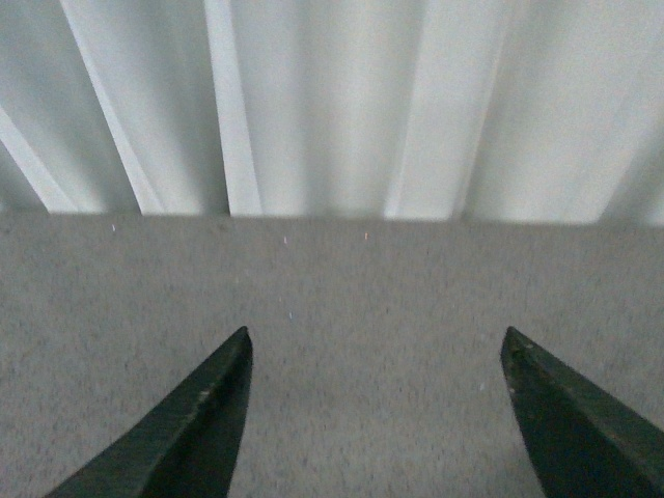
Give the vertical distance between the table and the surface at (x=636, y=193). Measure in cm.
Its height is 5.1 cm.
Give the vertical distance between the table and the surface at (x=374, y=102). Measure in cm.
Its height is 15.4 cm.
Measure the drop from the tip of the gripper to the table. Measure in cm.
The tips are 25.2 cm up.
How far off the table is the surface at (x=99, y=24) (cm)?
It's 23.9 cm up.
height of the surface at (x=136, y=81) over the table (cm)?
It's 18.4 cm up.
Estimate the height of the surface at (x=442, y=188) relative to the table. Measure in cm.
Its height is 5.5 cm.
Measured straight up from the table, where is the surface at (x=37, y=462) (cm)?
It's 0.0 cm up.
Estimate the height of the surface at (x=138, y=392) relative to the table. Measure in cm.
It's 0.0 cm up.
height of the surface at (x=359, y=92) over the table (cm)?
Its height is 16.5 cm.
